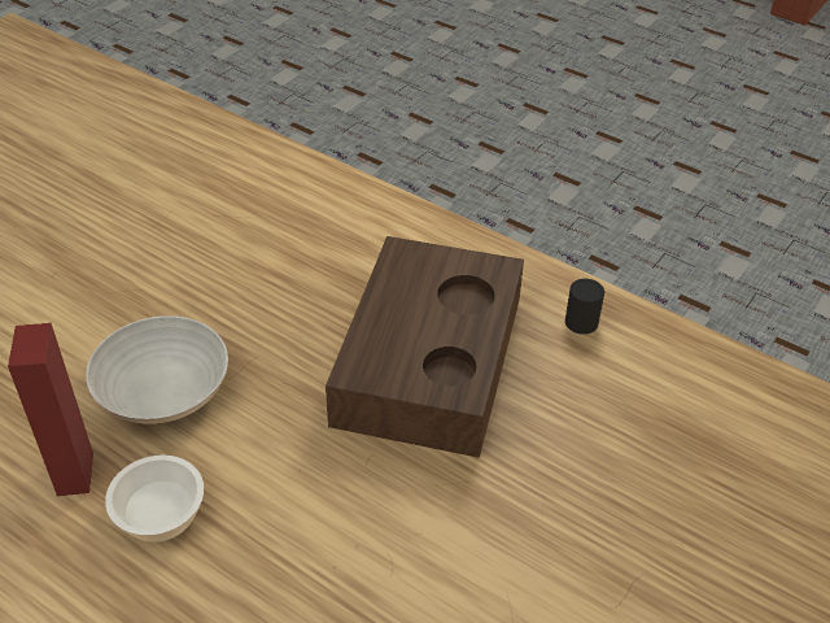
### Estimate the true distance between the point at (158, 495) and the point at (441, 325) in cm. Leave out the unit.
27.0

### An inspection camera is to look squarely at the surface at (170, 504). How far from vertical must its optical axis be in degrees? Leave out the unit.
0

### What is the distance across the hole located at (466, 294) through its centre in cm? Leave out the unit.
5.1

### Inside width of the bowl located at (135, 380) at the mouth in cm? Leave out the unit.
11.5

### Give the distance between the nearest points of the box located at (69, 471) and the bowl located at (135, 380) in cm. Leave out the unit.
2.5

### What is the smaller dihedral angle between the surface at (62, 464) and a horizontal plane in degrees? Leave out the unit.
90

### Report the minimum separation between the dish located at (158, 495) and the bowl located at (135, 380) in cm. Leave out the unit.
3.4

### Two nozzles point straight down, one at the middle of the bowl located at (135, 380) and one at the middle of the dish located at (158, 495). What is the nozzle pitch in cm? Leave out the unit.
12.9

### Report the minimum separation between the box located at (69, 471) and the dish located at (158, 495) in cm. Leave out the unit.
2.4

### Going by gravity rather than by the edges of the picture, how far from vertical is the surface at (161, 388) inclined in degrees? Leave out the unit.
90

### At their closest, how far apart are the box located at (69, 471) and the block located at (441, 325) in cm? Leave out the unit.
19.3

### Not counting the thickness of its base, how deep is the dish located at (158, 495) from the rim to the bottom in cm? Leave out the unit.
1.8

